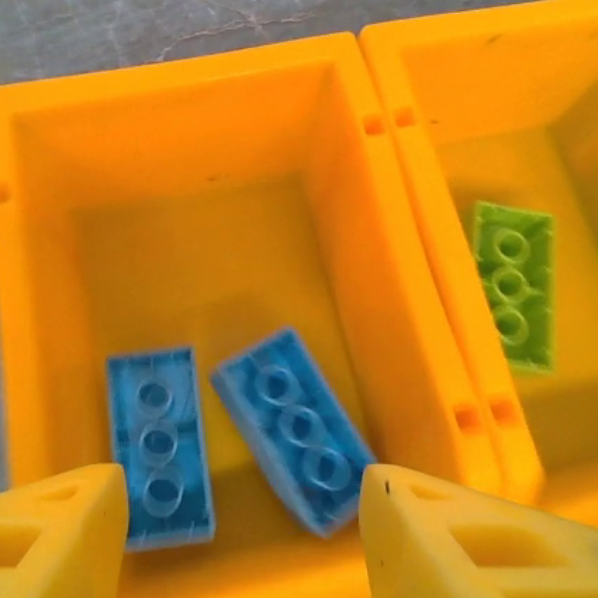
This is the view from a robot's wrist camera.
**Camera's view: is rightward or leftward the way to push the blue lego at (308, 449) so it ends up touching the lime green lego at (512, 238)? Answer in JSON.**
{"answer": "rightward"}

**Moving from the blue lego at (308, 449) to the lime green lego at (512, 238), does the horizontal pixel coordinate increase? Answer in JSON.**
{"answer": "yes"}

